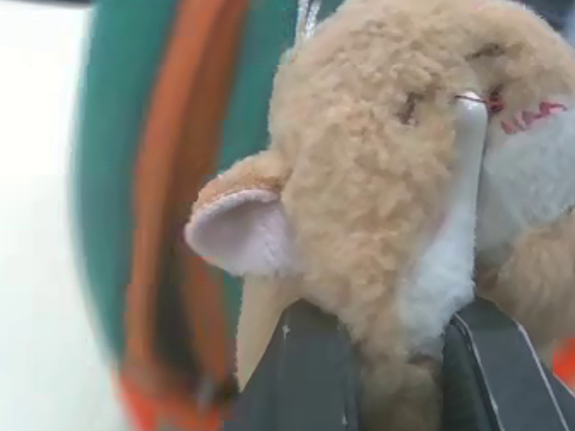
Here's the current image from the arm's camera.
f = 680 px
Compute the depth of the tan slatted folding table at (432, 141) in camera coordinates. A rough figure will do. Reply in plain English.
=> I'd need a view that shows the tan slatted folding table, and this one doesn't.
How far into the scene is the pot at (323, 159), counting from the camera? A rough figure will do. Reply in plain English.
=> I can't find the pot in this picture.
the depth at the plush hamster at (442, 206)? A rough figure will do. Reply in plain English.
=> It's about 83 millimeters away.
